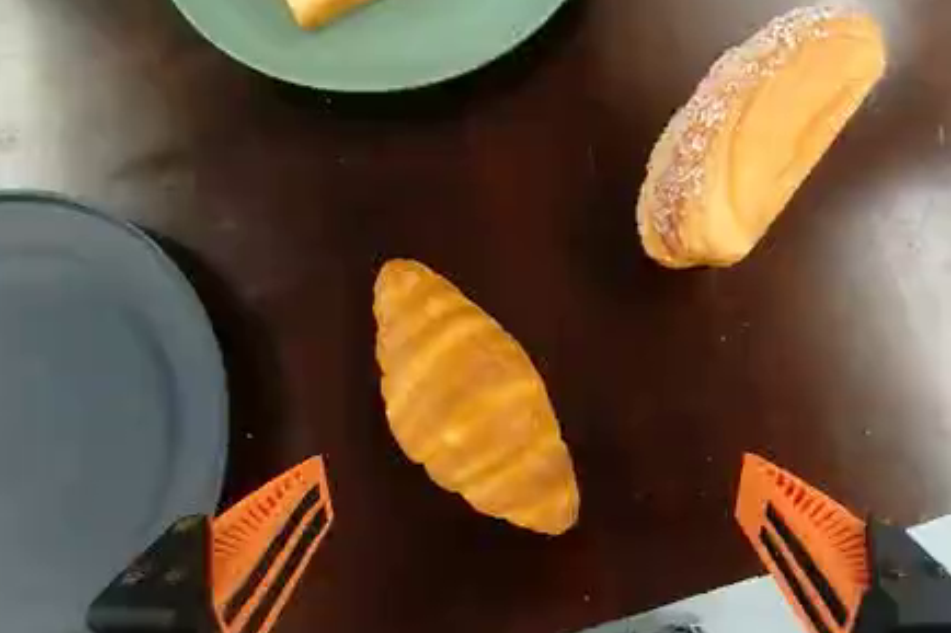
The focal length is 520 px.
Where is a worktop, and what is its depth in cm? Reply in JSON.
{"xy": [656, 377], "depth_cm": 25.5}
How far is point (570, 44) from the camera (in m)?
0.28
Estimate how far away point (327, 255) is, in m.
0.27
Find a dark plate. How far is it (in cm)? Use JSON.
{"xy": [7, 432], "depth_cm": 25.6}
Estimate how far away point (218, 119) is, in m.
0.28
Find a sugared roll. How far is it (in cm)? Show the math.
Pixel: (761, 143)
Edge pixels: (695, 88), (809, 173)
Span in the image = √((809 − 695)² + (173 − 88)²) = 142 px
Actual span ≈ 6.0 cm
Distance from the camera = focal length × actual span / span in the image = 520 × 6.0 / 142 = 22.0 cm
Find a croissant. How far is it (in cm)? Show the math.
Pixel: (476, 399)
Edge pixels: (372, 309), (577, 514)
Span in the image = √((577 − 372)² + (514 − 309)²) = 290 px
Actual span ≈ 12.9 cm
Distance from the camera = focal length × actual span / span in the image = 520 × 12.9 / 290 = 23.1 cm
